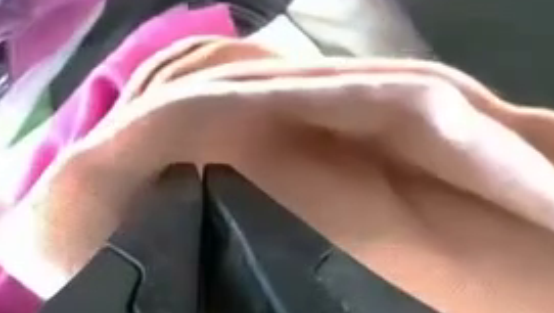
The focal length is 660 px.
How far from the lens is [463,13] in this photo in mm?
196

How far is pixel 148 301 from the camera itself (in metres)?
0.063

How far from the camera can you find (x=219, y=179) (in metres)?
0.099

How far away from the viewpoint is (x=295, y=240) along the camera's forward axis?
0.080m

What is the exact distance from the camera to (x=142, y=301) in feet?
0.207

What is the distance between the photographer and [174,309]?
2.48 inches
